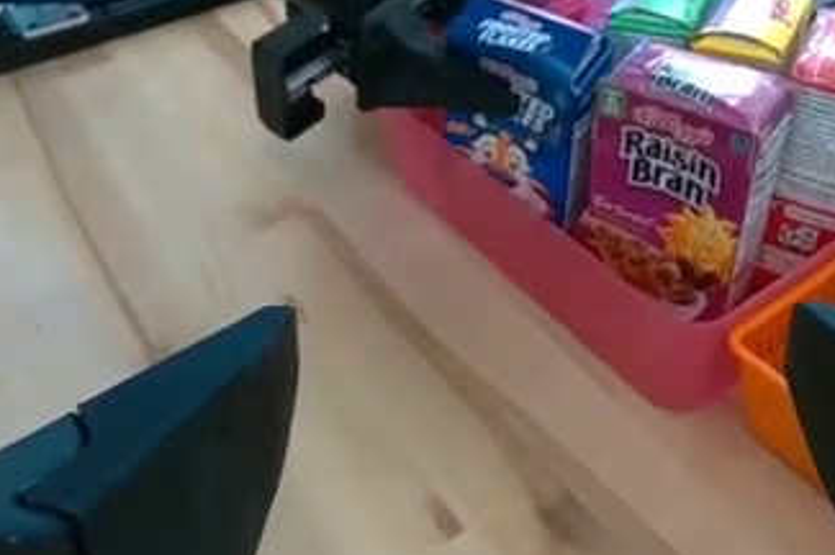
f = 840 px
Check whether the purple Raisin Bran box at 689,109 lies right of the TCP.
Yes
I need the distance between the fingertips and the blue box at 543,52. (Unit: millimeters)
About 273 mm
How deep is the purple Raisin Bran box at 689,109 relative to the fingertips, in the gripper's pointing direction, in millimeters?
About 232 mm
